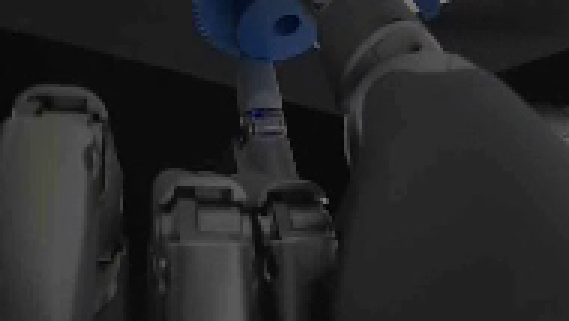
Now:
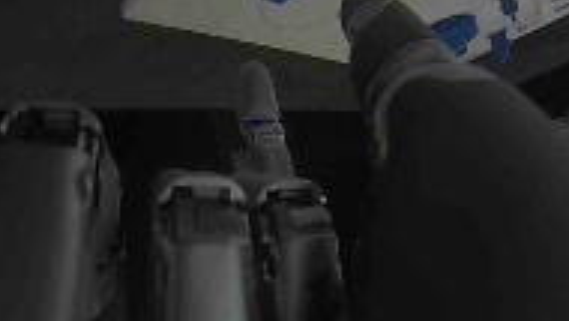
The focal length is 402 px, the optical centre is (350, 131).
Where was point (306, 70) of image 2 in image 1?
out of view
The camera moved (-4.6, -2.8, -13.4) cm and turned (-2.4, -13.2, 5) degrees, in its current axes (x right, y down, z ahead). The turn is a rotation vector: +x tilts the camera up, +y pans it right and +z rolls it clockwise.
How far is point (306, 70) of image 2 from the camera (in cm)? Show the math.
Same point in image 1: out of view, so can't triangulate
Depth: about 34.2 cm
